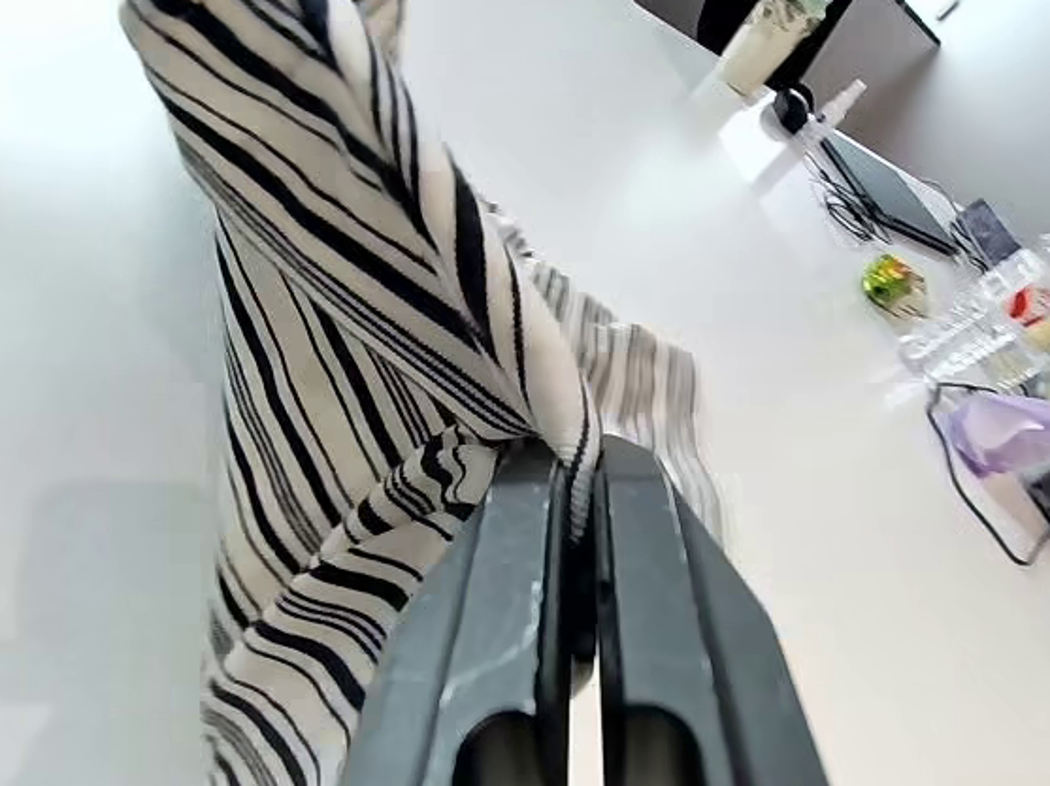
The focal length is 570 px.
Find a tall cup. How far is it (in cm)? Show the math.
Pixel: (790, 6)
Edge pixels: (749, 19), (793, 48)
Apparent size = sqrt((793 - 749)^2 + (48 - 19)^2) = 53 px
Real size ≈ 7.7 cm
Distance from the camera = focal length * real size / apparent size = 570 * 7.7 / 53 = 82.8 cm
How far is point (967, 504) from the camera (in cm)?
54.3
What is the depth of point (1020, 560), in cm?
53.8
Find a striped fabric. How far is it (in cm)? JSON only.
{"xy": [396, 340], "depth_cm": 9.1}
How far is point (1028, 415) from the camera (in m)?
0.58
